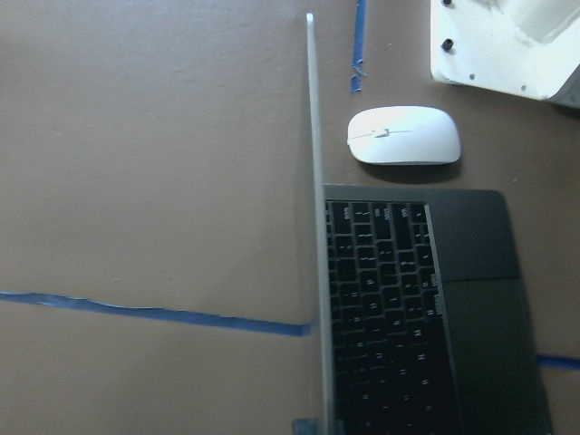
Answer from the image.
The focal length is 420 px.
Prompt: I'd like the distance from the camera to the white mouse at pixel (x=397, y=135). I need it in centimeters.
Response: approx. 38.8 cm

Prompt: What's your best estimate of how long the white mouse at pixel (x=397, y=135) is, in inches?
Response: approx. 4.3 in

